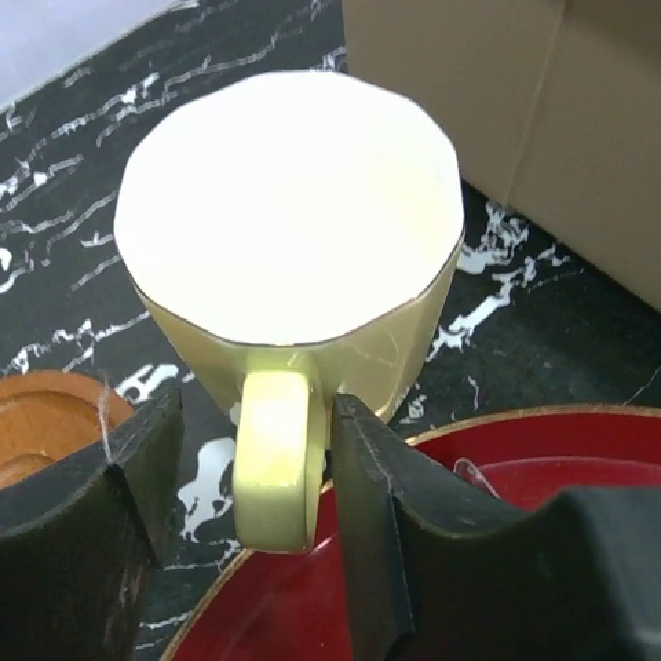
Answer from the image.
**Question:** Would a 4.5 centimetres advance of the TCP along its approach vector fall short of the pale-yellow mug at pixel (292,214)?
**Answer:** no

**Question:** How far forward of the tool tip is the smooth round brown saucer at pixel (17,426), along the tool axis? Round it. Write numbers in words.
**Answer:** four centimetres

